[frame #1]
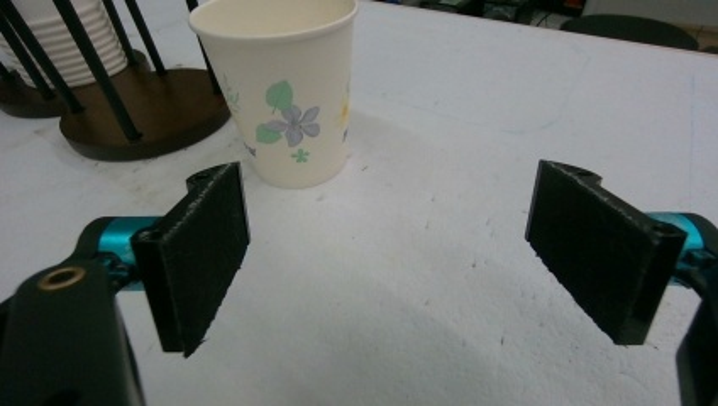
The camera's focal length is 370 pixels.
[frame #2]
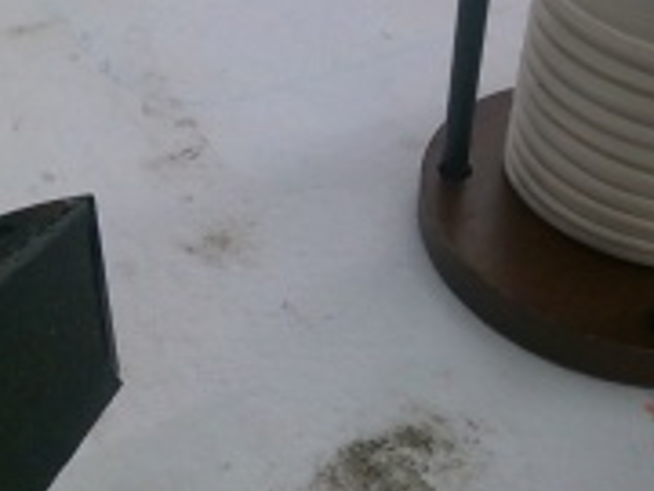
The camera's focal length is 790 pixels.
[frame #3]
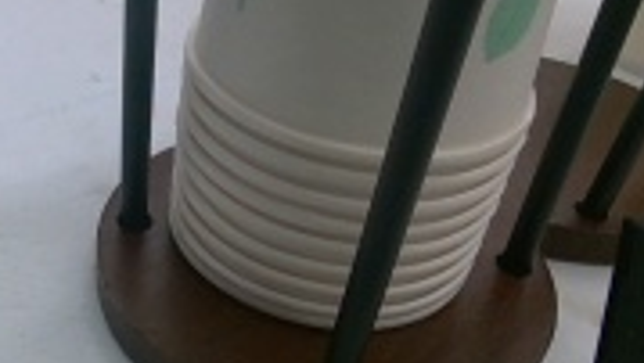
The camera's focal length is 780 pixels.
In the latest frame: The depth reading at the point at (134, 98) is 167 millimeters.
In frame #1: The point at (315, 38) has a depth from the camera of 138 millimeters.
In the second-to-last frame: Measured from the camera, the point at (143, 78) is 253 millimeters away.
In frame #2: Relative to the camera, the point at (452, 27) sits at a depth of 284 millimeters.
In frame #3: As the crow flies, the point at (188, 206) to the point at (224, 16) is 44 millimeters.
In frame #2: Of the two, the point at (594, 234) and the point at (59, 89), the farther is the point at (59, 89).
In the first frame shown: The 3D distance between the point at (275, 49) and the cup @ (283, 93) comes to 19 millimeters.
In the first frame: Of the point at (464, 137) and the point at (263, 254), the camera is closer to the point at (263, 254).
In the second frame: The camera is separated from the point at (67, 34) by 276 millimeters.
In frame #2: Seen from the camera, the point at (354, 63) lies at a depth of 262 millimeters.
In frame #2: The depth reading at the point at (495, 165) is 197 millimeters.
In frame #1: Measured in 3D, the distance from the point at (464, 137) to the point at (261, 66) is 130 millimeters.
